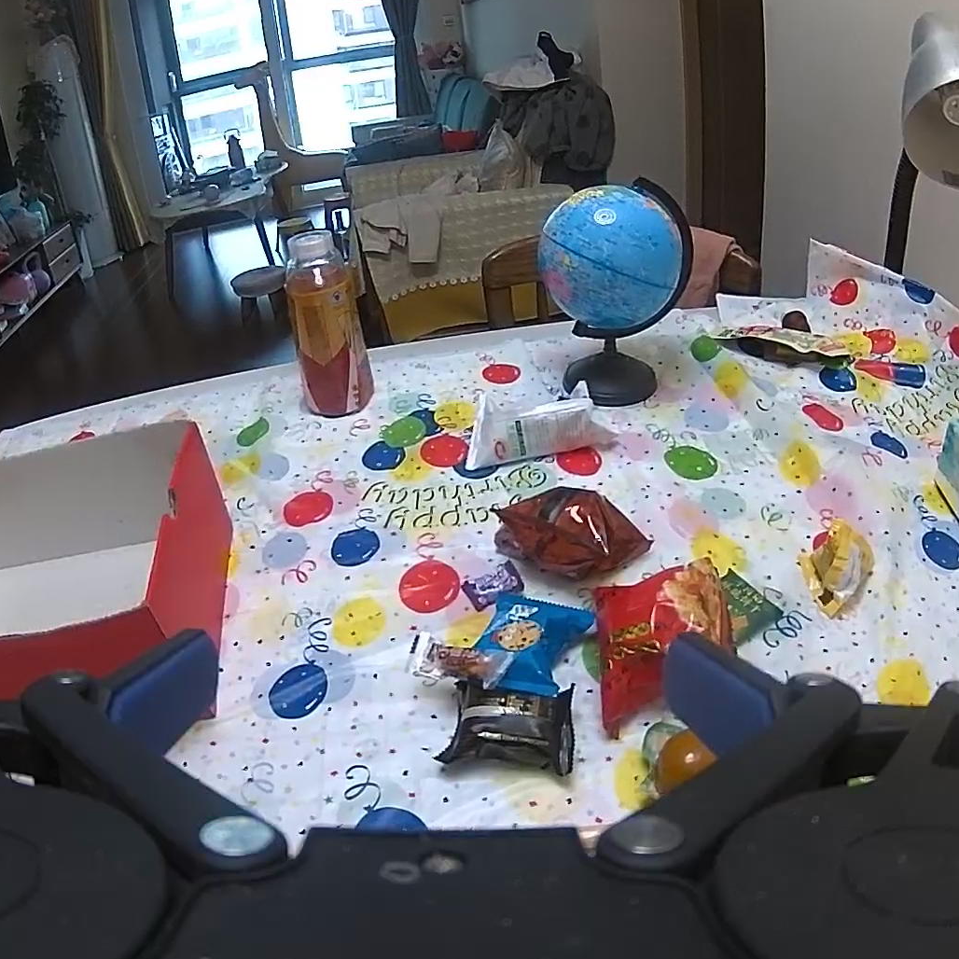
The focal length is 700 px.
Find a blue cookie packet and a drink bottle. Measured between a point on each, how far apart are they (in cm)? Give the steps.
Blue cookie packet: at (526, 642), depth ≈ 40.1 cm
Drink bottle: at (327, 339), depth ≈ 67.3 cm
Offset in the image plane ≈ 28.5 cm
Depth offset = 67.3 - 40.1 = 27.2 cm
Distance = √(offset in the image plane² + depth offset²) = √(28.5² + 27.2²) = 39.4 cm
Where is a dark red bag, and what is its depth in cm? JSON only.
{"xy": [568, 535], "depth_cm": 44.9}
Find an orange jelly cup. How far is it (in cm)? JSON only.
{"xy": [685, 758], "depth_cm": 33.0}
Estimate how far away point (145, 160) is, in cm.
438.8
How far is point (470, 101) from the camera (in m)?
3.27
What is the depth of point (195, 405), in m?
0.78
